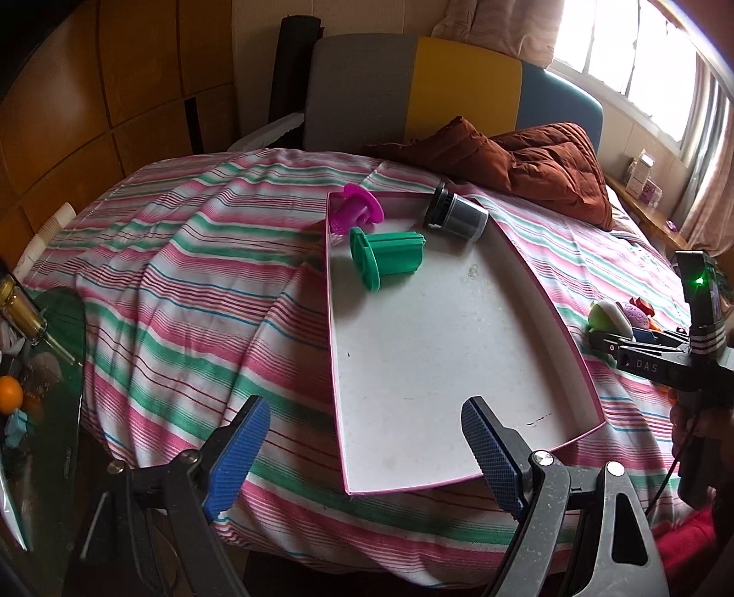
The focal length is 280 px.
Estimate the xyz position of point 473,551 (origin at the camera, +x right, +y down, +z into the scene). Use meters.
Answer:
(0.068, 0.145, 0.123)

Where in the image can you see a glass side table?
(41, 391)

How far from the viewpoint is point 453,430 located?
0.17 metres

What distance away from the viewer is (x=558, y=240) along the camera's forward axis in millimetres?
351

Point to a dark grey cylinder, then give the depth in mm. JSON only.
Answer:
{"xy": [456, 218], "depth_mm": 277}

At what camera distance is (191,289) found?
24.5cm

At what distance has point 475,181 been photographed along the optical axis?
0.41 m

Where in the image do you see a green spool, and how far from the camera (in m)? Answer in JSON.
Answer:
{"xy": [385, 257], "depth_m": 0.233}

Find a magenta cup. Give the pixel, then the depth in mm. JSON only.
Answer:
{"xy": [356, 214], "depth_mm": 274}

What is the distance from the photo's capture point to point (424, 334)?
0.712ft

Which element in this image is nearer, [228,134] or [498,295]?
[498,295]

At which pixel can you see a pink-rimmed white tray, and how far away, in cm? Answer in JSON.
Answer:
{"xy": [541, 294], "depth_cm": 22.0}

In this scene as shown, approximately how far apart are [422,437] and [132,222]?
503 mm

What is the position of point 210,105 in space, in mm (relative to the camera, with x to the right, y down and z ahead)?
(-680, -948, 831)

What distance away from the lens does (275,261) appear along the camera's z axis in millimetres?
267

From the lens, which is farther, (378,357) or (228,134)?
(228,134)

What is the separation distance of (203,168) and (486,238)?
548 mm

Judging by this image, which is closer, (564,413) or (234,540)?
(234,540)

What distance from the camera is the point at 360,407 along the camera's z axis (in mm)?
178

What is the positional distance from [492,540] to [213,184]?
1.875 ft

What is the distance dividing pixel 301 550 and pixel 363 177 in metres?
0.45

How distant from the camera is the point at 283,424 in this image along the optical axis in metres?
0.17
